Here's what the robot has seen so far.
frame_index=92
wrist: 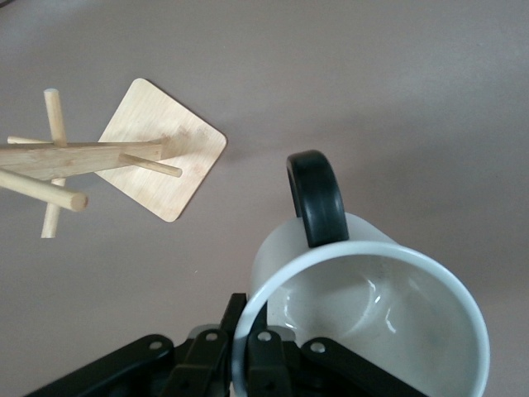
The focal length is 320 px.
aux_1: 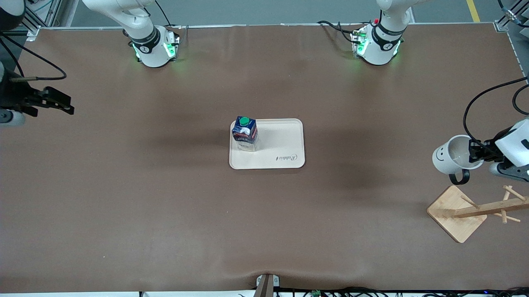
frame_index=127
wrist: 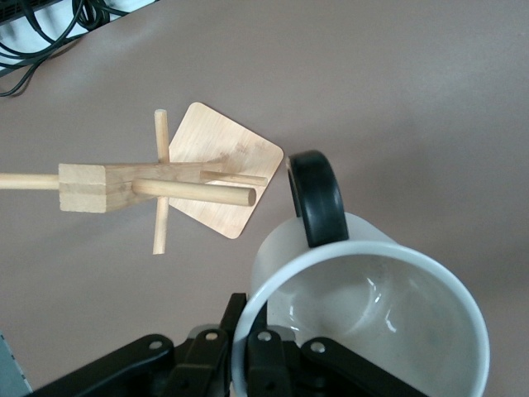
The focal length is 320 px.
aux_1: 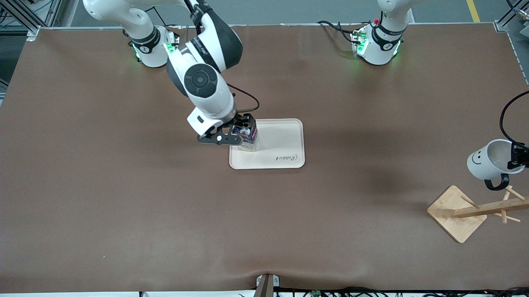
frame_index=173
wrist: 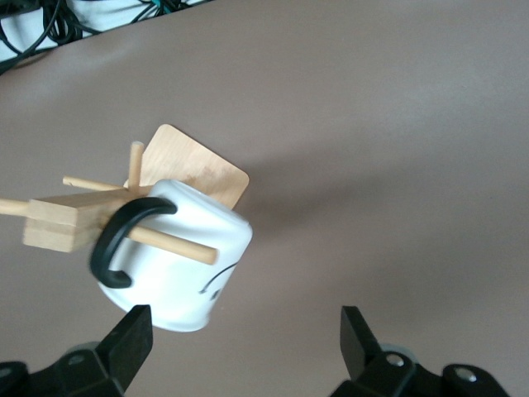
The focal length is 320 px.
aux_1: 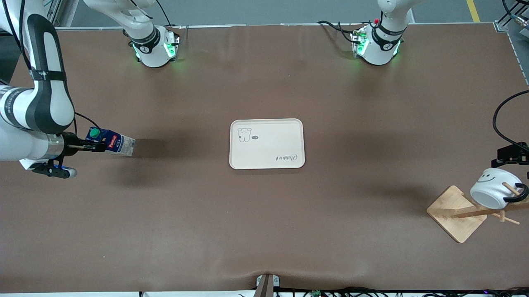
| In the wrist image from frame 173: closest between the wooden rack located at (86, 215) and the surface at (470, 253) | The wooden rack located at (86, 215). |
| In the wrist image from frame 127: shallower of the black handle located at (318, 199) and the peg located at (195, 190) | The black handle. |
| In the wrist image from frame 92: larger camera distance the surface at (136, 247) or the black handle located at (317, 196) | The surface at (136, 247). |
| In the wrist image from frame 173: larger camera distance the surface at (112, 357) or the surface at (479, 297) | The surface at (479, 297). |
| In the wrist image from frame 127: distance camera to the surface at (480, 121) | 47 centimeters. |
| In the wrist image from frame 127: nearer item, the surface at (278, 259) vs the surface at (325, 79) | The surface at (278, 259). |
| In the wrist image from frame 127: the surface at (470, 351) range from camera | 13 centimeters. |
